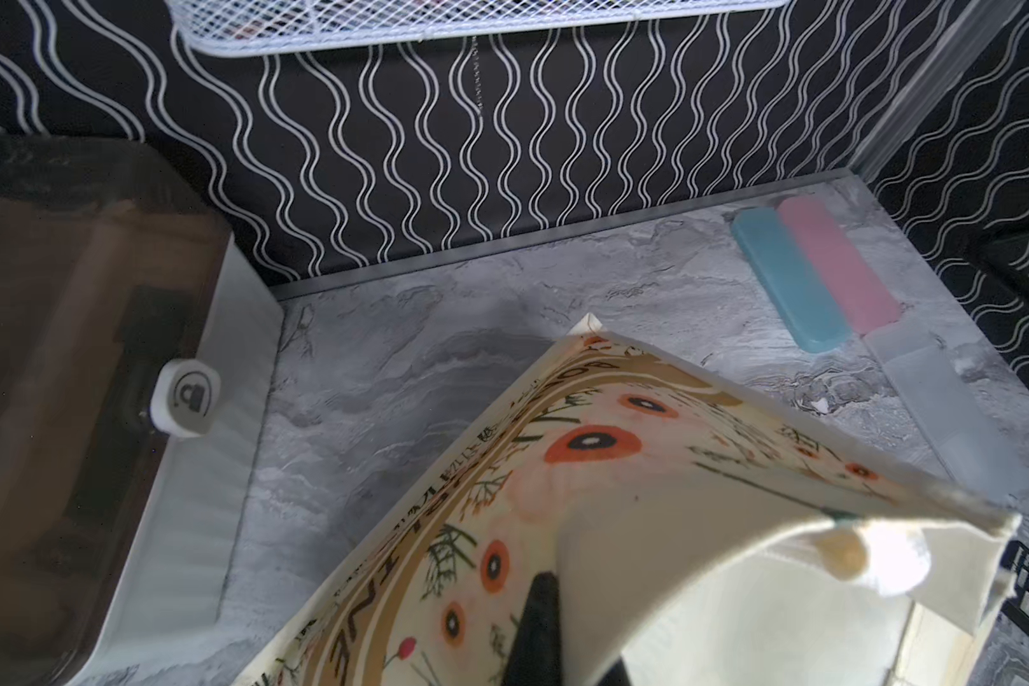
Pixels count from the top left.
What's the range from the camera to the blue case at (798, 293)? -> About 57.8 centimeters.
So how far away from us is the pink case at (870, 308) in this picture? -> About 58.3 centimeters.
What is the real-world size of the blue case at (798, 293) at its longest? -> About 22.1 centimeters.
